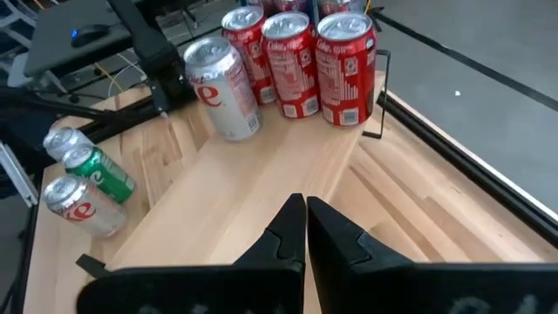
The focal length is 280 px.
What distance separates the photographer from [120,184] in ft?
1.733

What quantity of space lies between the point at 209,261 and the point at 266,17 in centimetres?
28.9

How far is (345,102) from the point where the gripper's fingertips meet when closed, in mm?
239

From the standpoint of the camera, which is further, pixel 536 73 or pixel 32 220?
pixel 536 73

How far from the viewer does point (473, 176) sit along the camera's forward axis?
1.438 feet

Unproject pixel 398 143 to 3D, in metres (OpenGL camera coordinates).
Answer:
(0.210, 0.024, -0.516)

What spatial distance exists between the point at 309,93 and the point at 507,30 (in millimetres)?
2413

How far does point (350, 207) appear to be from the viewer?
456 mm

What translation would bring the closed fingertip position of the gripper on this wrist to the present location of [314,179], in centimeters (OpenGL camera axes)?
(2.4, -0.7, -21.9)

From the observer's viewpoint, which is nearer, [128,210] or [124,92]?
[128,210]

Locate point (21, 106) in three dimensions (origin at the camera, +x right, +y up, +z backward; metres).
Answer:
(-0.537, 0.102, -0.570)

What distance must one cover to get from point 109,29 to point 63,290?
859 millimetres

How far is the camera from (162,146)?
635 millimetres

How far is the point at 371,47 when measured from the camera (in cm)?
28.3

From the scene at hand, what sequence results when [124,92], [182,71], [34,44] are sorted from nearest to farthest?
[182,71]
[124,92]
[34,44]

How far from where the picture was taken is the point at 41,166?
658 mm

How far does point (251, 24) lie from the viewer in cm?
33.2

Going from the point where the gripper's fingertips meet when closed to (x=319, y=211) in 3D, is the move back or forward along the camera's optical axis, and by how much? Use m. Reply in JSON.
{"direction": "back", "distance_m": 0.022}

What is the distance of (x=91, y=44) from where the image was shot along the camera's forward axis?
3.025ft

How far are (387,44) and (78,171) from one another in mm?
2257

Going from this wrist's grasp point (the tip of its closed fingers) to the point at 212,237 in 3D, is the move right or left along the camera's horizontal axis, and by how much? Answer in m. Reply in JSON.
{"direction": "left", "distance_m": 0.089}

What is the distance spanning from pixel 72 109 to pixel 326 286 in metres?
0.741

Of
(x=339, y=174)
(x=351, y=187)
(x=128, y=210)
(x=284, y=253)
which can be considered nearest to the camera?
(x=284, y=253)

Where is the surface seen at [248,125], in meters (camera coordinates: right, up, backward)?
(-0.048, 0.042, -0.374)

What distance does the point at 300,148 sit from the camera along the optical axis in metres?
0.361

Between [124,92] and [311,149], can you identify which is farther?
[124,92]

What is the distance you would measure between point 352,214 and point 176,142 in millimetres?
418
